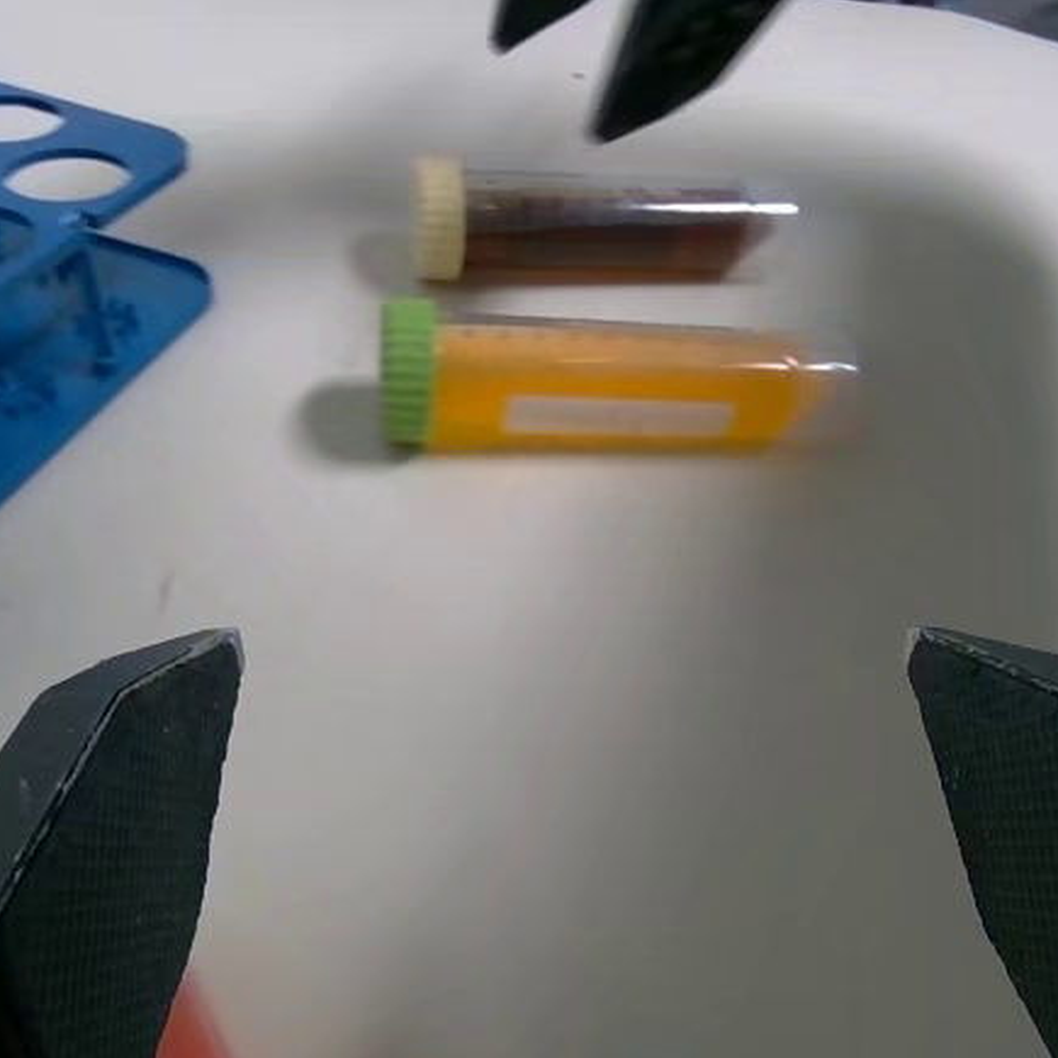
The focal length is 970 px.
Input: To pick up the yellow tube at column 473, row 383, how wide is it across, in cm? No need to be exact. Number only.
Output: 3
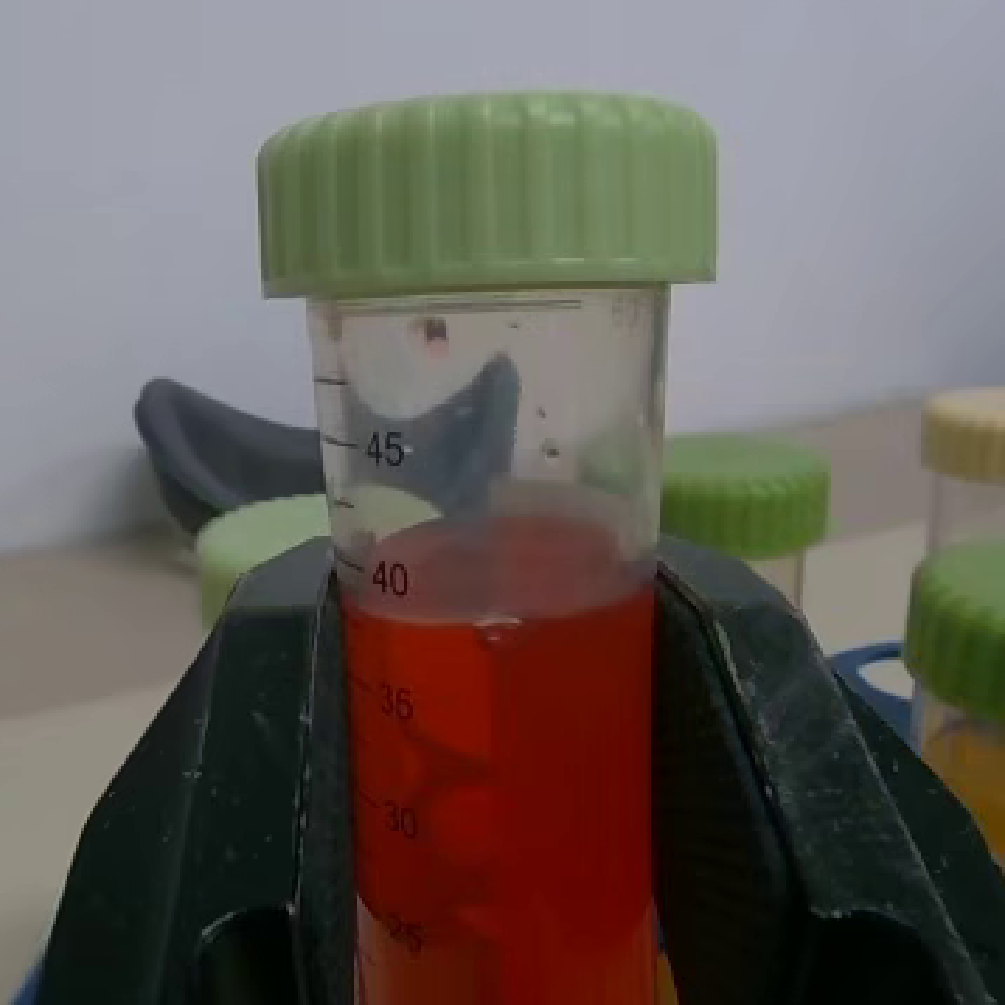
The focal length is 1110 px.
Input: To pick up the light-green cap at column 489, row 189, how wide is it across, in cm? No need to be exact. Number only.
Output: 1
